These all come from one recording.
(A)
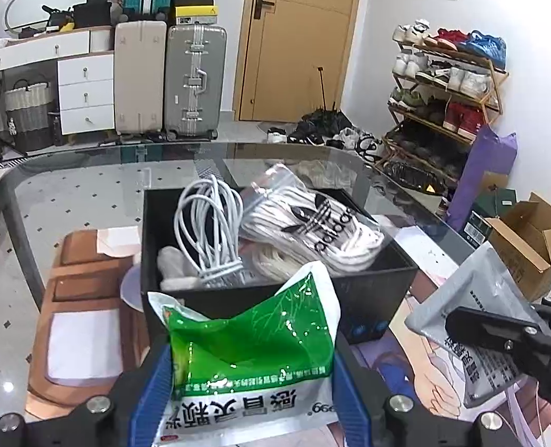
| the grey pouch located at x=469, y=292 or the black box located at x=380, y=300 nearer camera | the grey pouch |
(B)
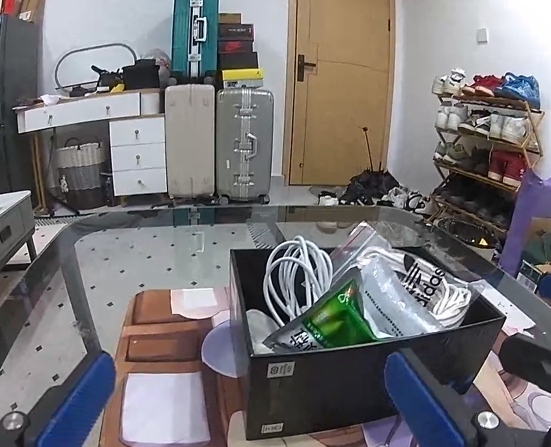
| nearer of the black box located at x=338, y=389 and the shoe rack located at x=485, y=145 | the black box |
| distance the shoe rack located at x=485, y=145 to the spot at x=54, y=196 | 2776 mm |
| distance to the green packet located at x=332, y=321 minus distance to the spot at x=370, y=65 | -2231 mm |
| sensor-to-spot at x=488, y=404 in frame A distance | 191 mm |
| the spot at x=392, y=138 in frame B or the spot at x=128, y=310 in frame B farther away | the spot at x=392, y=138 in frame B |
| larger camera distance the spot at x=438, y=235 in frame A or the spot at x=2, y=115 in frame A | the spot at x=2, y=115 in frame A |
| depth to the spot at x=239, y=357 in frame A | 106 mm |
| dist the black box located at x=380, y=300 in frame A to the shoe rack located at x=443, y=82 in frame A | 1628 mm |
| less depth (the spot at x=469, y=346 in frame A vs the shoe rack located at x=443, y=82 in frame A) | the spot at x=469, y=346 in frame A |
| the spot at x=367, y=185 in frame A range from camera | 592 mm |
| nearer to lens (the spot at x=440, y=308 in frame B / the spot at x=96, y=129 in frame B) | the spot at x=440, y=308 in frame B |
